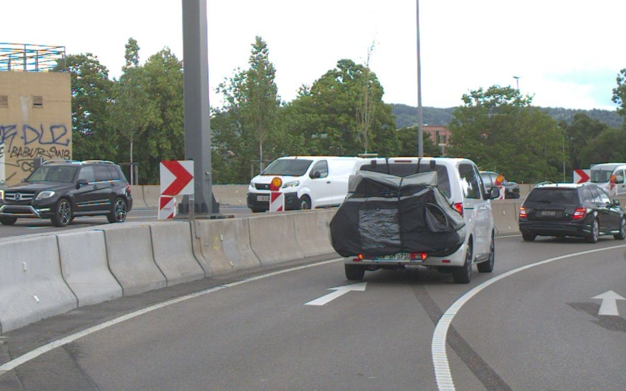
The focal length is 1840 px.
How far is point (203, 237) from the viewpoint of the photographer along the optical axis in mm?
26943

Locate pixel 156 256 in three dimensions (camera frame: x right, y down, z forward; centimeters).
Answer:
(-209, 82, 2460)

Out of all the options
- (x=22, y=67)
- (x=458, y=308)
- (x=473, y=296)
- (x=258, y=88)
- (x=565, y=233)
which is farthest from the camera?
(x=258, y=88)

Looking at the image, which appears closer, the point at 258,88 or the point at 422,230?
the point at 422,230

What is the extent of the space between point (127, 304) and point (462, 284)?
6794mm

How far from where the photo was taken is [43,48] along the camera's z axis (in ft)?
198

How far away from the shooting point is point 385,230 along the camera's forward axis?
25.4 metres

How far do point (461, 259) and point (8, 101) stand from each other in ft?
116

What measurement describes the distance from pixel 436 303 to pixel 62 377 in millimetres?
9710

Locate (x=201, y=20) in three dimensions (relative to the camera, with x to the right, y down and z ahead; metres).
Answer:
(-1.80, -2.83, 29.81)

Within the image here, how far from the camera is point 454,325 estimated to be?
64.1ft

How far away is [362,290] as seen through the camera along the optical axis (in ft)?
82.8

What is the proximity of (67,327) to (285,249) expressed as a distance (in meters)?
13.0

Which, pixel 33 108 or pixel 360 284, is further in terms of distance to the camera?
pixel 33 108

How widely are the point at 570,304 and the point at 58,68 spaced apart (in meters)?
39.1

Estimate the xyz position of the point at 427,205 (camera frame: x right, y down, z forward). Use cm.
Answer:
(157, 13, 2532)

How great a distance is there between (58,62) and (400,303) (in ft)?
134

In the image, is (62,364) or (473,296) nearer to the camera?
(62,364)

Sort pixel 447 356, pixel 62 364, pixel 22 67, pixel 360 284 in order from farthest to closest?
pixel 22 67, pixel 360 284, pixel 447 356, pixel 62 364

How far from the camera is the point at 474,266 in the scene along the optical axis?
26291 millimetres

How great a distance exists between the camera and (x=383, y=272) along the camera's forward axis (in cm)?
2689

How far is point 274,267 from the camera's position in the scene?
30.0 meters

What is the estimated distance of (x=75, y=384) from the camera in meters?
13.8
